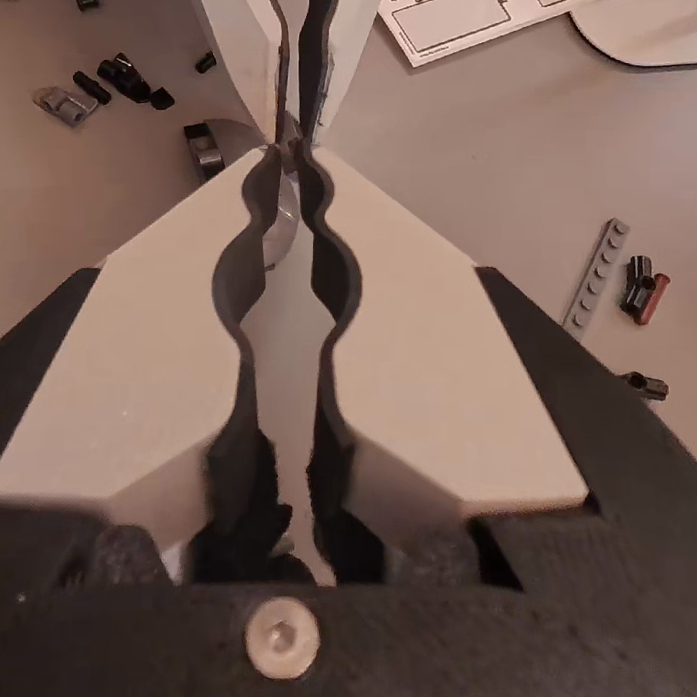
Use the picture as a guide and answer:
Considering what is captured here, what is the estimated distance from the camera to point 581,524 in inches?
2.75

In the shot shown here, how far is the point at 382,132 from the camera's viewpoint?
247 mm

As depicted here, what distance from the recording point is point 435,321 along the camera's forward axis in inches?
3.46

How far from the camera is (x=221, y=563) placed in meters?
0.195

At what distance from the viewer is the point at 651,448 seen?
77 millimetres

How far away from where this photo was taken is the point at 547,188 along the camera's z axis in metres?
0.261

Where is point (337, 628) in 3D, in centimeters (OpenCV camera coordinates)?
(-0.1, 2.1, 5.7)

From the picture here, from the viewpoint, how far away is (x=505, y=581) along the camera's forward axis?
6.8 centimetres

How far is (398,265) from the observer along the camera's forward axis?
96 millimetres

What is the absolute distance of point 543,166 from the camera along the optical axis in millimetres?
263
